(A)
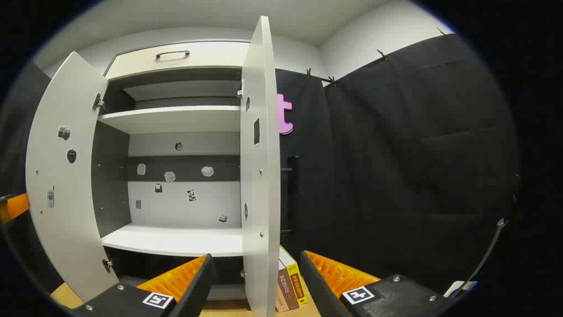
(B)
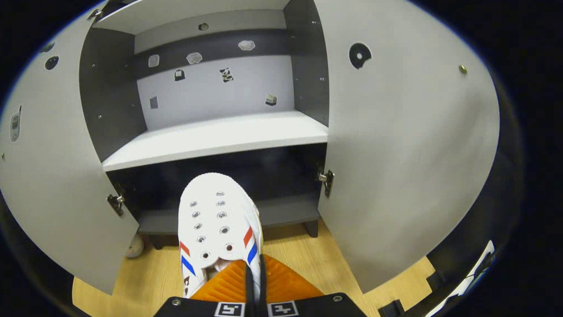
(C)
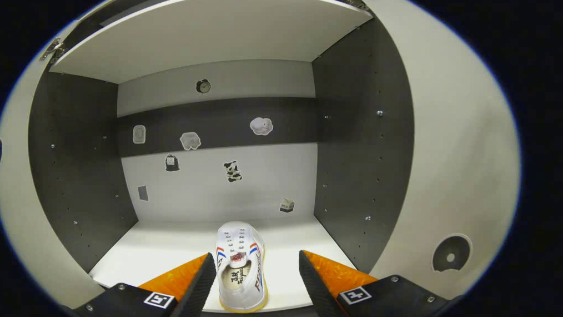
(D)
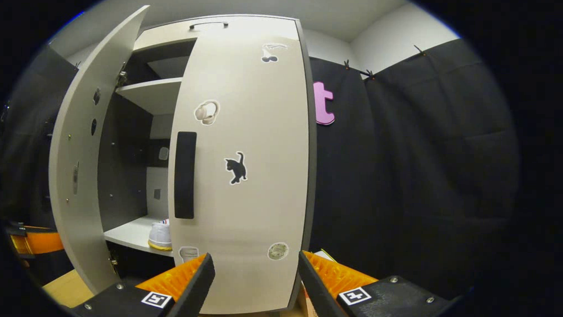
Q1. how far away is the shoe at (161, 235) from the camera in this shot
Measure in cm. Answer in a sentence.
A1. I'd say 28.3 centimetres.

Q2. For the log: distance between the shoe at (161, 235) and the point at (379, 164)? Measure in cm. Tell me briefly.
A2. roughly 103.3 centimetres

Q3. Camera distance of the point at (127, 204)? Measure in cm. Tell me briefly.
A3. Estimated at 37.2 centimetres.

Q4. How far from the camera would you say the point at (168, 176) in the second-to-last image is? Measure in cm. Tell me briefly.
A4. 33.7 centimetres.

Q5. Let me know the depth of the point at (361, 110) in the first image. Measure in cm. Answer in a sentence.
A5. The camera is 95.0 centimetres from the point at (361, 110) in the first image.

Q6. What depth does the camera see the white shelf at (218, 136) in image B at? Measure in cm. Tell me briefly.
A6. 31.6 centimetres.

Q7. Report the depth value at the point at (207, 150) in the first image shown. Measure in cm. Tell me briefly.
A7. Approximately 65.6 centimetres.

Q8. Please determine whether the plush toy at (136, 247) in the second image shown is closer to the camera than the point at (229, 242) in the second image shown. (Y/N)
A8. N

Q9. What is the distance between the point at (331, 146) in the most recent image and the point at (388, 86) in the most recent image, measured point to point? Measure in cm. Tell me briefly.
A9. Around 61.0 centimetres, point to point.

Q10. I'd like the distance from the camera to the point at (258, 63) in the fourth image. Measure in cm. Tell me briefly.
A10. About 31.3 centimetres.

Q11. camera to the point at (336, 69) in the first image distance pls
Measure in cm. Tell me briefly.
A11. Estimated at 153.3 centimetres.

